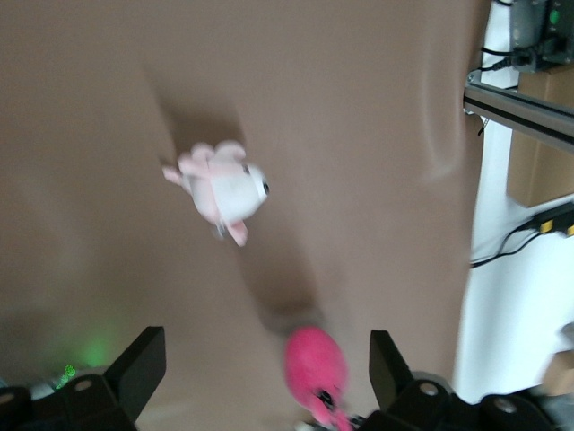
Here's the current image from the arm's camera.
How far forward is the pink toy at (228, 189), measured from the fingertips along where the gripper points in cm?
34.7 centimetres
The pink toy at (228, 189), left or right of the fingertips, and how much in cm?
left 7.9 centimetres
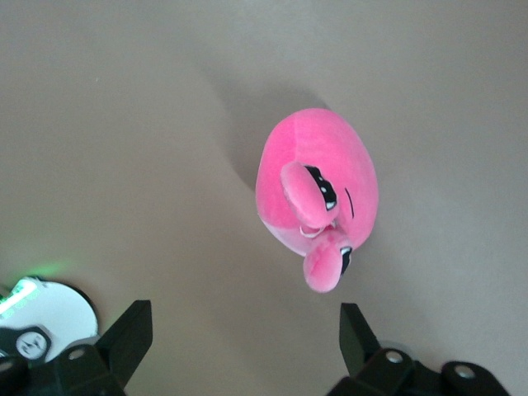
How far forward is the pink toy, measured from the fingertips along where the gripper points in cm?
10.7 centimetres
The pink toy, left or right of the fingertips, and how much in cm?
right 5.2 centimetres
